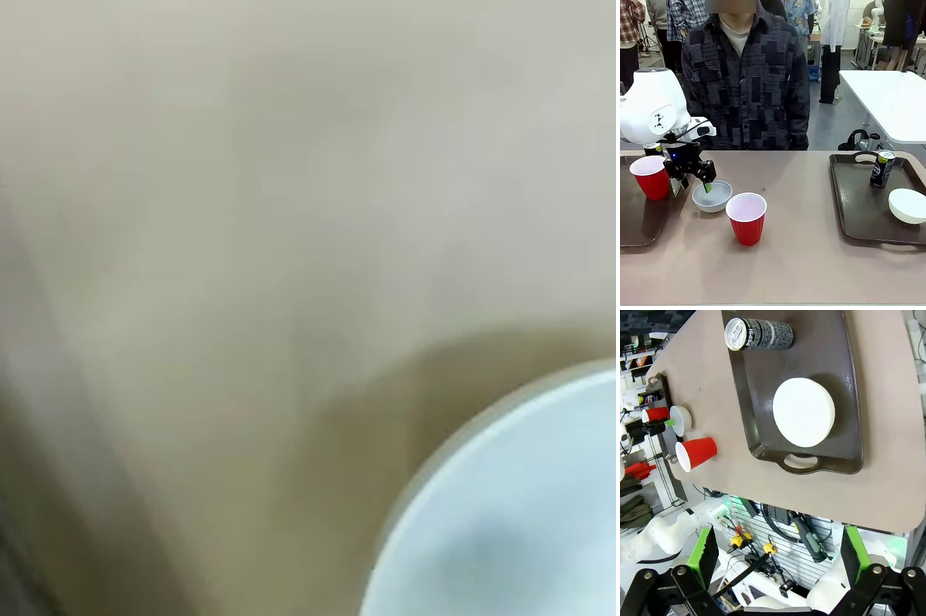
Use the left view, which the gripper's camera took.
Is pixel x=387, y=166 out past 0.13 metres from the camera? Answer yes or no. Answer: Yes.
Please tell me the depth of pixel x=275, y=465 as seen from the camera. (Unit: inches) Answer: Maybe 7.2 inches.
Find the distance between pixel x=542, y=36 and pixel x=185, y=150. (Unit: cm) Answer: That's roughly 8.4 centimetres.
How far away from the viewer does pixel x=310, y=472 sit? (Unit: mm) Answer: About 184 millimetres from the camera.
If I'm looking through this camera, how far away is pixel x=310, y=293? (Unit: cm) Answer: 18.1 centimetres or so.
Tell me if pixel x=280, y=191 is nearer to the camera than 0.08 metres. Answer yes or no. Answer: No.
